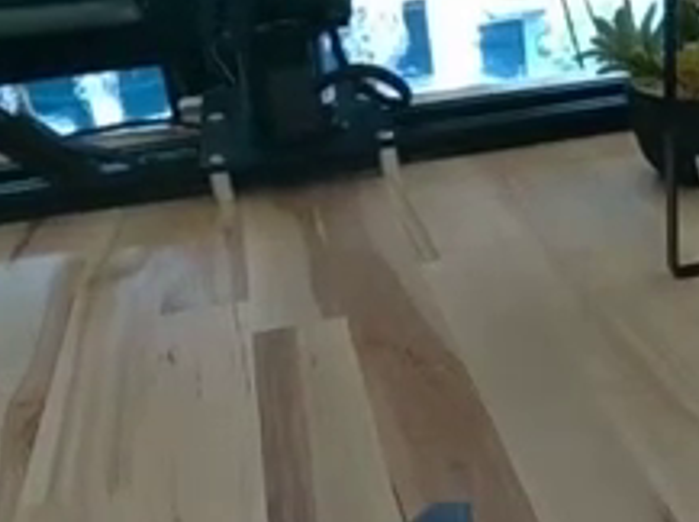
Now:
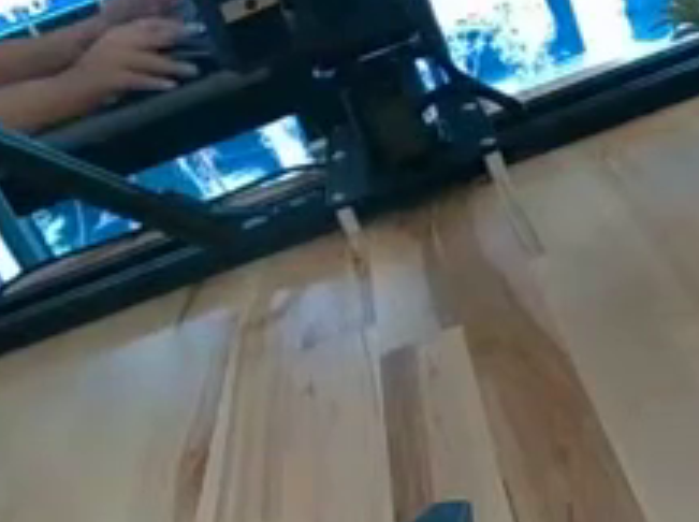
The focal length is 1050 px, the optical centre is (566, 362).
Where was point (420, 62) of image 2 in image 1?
[325, 40]
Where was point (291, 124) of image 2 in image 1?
[143, 76]
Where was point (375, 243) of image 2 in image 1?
[248, 216]
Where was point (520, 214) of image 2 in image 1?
[412, 215]
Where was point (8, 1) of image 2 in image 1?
out of view
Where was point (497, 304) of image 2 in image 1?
[387, 302]
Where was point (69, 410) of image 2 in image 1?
out of view
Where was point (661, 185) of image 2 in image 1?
[563, 214]
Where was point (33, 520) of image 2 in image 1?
out of view
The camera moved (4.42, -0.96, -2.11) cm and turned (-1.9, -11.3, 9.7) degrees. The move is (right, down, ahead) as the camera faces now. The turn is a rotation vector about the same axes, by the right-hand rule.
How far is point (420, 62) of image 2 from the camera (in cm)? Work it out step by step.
Same point in image 1: (325, 40)
Lens distortion: small
With the camera's turn undone = (325, 40) rotated by (1.9, 11.3, -9.7) degrees = (482, 39)
Parallax in x = 482 - 420 = 62 px
Pixels from centre = 482 - 566 = -84 px
Depth = (focal length · move right - pixels from centre · move ahead) / parallax = (1050 · 4.42 - (-84) · (-2.11)) / 62 = (4641 - 177.24) / 62 = 4463.76 / 62 = 72.0 cm
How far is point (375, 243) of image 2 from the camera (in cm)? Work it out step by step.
Same point in image 1: (248, 216)
Lens distortion: small
With the camera's turn undone = (248, 216) rotated by (1.9, 11.3, -9.7) degrees = (440, 224)
Parallax in x = 440 - 375 = 65 px
Pixels from centre = 440 - 566 = -126 px
Depth = (focal length · move right - pixels from centre · move ahead) / parallax = (1050 · 4.42 - (-126) · (-2.11)) / 65 = (4641 - 265.86) / 65 = 4375.14 / 65 = 67.3 cm
